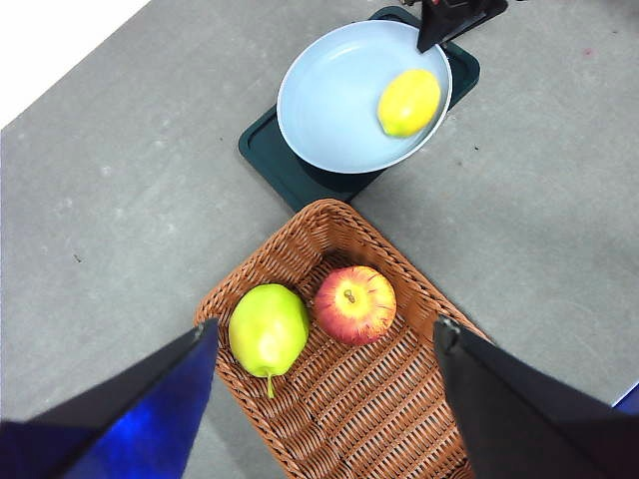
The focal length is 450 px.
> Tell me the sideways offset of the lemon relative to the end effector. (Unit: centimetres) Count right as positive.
+8.9
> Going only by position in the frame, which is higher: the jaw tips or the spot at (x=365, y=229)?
the spot at (x=365, y=229)
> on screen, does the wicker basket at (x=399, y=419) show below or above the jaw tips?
below
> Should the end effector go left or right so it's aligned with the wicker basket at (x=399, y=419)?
right
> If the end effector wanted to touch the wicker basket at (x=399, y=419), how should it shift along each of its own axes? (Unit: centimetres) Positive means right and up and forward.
+6.7, -23.1, +22.1
